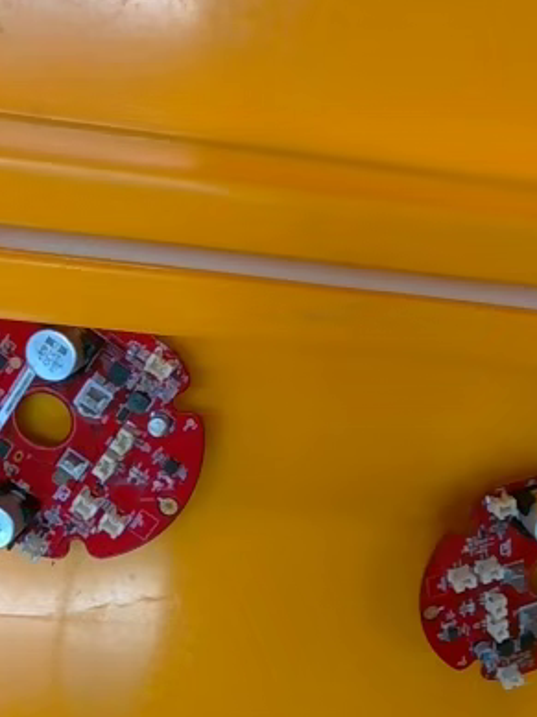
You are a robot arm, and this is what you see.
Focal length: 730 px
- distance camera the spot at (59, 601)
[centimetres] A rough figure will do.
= 27
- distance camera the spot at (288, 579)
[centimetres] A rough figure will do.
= 27
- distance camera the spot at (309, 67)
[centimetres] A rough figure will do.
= 22
